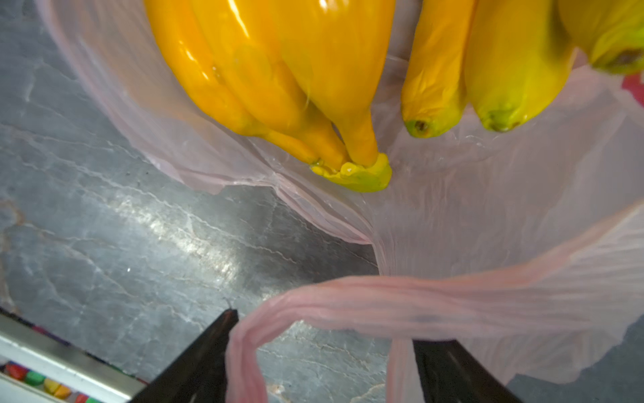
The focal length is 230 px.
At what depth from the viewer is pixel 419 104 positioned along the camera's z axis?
95 mm

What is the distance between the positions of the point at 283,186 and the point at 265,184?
1.1cm

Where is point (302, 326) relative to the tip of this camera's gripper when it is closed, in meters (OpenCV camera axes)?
(-0.015, 0.029, 0.053)

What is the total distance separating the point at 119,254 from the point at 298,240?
102 millimetres

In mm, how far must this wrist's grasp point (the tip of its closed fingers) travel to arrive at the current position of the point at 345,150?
70

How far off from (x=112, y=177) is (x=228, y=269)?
3.15 inches

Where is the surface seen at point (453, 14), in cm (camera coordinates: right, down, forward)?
(5.0, -6.6, 8.7)

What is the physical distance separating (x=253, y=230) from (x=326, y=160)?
70 mm

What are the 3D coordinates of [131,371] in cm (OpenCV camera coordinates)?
(-11.3, 9.6, 13.2)

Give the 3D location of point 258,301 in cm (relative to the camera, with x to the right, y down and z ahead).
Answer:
(-4.2, 6.2, 14.3)

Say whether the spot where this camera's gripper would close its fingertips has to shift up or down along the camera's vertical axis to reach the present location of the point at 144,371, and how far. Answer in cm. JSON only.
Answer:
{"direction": "down", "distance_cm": 4.6}

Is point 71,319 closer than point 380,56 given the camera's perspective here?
No

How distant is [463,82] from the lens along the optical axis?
0.091m

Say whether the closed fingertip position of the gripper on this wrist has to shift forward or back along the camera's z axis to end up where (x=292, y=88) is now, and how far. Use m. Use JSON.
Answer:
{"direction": "back", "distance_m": 0.029}

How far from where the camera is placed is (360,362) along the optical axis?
15.7 cm

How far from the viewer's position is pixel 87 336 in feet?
0.417

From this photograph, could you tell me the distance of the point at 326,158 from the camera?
9.9cm

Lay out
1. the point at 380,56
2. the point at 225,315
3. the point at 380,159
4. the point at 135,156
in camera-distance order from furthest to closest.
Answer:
the point at 135,156 → the point at 380,159 → the point at 225,315 → the point at 380,56

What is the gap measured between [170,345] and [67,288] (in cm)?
6.2

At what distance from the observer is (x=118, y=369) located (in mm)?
133

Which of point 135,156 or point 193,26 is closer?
point 193,26

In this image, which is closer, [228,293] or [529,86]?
[529,86]

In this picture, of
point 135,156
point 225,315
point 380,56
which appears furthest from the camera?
point 135,156

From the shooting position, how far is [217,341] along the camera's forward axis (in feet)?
0.248

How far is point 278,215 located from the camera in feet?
0.469

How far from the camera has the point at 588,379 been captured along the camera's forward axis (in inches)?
7.74

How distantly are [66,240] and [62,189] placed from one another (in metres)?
0.026
